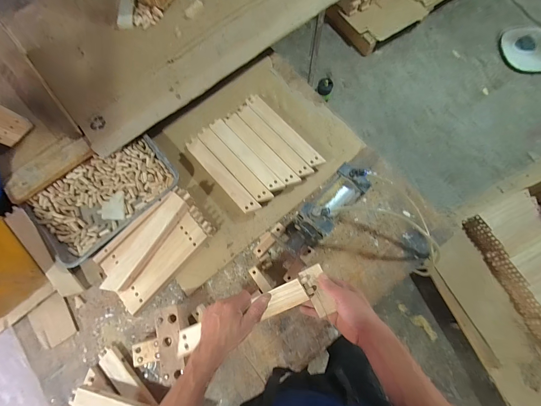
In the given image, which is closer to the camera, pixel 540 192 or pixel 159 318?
pixel 159 318

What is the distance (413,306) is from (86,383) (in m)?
1.34

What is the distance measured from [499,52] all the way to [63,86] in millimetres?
2150

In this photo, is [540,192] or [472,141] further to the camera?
[472,141]

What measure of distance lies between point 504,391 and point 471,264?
0.52 metres

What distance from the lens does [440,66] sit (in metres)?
1.50

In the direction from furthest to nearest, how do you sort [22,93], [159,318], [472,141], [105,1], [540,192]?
1. [472,141]
2. [540,192]
3. [105,1]
4. [22,93]
5. [159,318]

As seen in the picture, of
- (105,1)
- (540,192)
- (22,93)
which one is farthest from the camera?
(540,192)

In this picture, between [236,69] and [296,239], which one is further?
[236,69]

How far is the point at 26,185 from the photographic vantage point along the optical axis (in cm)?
69.2

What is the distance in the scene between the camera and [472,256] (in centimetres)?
117.2

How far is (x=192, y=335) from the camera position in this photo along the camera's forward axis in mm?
520

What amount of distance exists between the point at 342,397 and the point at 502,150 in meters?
1.56

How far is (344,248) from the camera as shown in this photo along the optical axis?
2.315 feet

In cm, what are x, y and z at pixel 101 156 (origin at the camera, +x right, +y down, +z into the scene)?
(-48.5, -13.3, 72.8)

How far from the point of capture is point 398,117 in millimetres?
1494

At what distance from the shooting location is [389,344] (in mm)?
394

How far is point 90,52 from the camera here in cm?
77.5

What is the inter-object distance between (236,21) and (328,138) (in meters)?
0.46

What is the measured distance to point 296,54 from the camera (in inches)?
64.44

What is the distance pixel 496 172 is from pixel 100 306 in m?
1.78

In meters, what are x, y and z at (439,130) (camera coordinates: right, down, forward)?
(0.962, -0.414, 1.446)

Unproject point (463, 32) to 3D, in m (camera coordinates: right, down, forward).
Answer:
(1.187, -1.043, 1.561)
